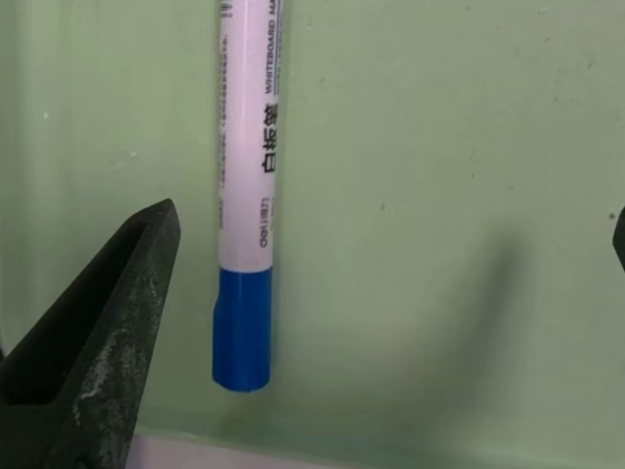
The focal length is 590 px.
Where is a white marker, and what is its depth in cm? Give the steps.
Location: (248, 91)
Opposite edges: (219, 150), (276, 151)
Size in pixels = sqrt((276 - 219)^2 + (151 - 150)^2) = 57 px
True size ≈ 1.5 cm
Depth = focal length * true size / size in pixels = 590 * 1.5 / 57 = 15.5 cm
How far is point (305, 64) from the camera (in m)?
0.163
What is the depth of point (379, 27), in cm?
15.8
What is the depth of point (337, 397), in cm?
18.8
